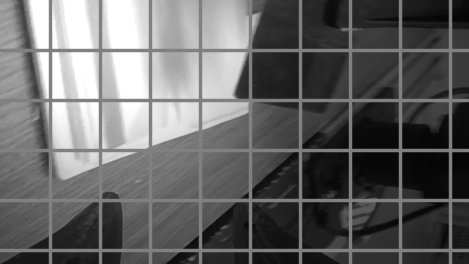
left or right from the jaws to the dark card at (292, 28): right
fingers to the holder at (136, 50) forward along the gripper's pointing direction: 4.2 in
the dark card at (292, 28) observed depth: 8.4 in
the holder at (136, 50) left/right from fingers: left by 0.8 in
